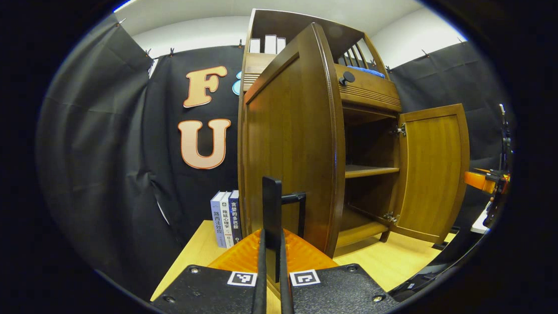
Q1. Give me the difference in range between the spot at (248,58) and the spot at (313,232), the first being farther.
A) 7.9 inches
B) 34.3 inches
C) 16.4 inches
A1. A) 7.9 inches

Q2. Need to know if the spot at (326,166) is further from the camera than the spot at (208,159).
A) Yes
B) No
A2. B) No

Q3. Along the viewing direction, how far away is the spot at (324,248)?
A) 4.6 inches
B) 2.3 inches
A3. A) 4.6 inches

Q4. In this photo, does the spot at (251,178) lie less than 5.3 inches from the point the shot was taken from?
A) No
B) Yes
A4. A) No

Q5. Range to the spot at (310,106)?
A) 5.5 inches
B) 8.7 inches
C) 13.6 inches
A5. A) 5.5 inches

